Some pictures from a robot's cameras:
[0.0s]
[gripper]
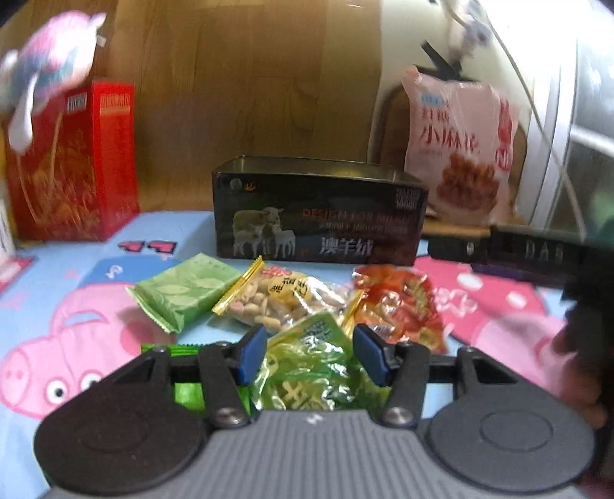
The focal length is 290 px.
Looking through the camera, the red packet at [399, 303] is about 8.0 in away.
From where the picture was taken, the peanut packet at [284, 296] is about 7.3 in away.
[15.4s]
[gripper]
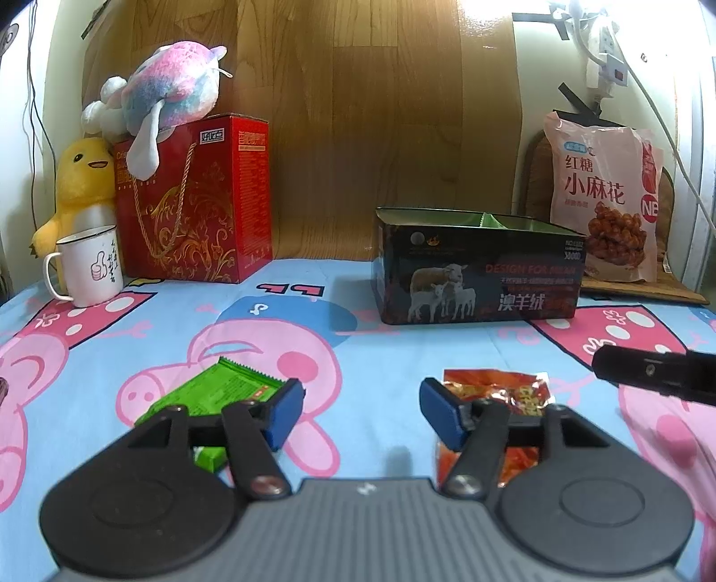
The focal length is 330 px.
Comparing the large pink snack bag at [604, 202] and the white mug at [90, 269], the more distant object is the large pink snack bag.
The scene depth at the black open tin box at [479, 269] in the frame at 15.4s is 10.2 in.
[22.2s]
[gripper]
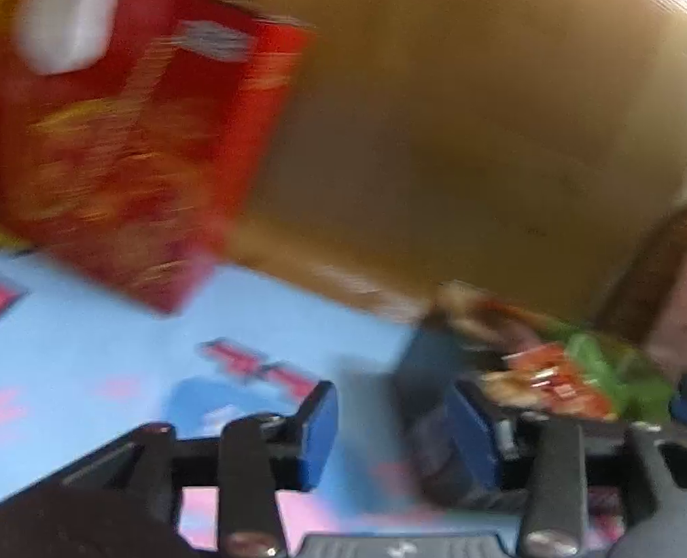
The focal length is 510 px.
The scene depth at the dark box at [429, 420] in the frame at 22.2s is 10.7 in.
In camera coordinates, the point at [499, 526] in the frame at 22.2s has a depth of 10.1 in.
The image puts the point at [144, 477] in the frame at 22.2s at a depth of 3.1 in.
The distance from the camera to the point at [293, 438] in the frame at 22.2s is 4.1 in.
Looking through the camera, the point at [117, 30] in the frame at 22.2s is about 9.5 in away.
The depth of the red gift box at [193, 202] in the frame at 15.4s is 13.1 in.
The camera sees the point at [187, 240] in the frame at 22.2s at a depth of 11.6 in.
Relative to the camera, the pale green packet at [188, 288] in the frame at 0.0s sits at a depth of 7.3 in.
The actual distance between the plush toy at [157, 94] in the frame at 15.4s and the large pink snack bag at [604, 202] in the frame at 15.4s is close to 22.6 in.
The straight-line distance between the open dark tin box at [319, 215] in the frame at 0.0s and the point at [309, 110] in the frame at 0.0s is 8.3 in.
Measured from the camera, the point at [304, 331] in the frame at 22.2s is 14.2 in away.
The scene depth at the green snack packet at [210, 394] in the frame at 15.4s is 6.4 in.
